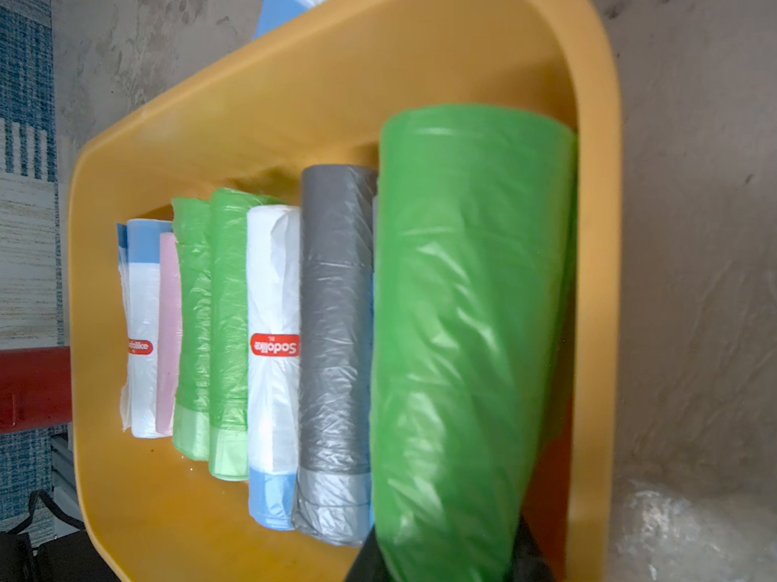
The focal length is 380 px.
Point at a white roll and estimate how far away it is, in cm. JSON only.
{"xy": [272, 272], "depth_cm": 17.9}
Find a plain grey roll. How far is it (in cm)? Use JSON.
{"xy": [332, 503], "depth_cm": 15.5}
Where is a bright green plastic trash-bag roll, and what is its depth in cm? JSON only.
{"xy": [476, 182], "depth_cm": 8.1}
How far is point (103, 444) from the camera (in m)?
0.277
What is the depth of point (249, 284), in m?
0.187
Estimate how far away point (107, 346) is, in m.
0.279
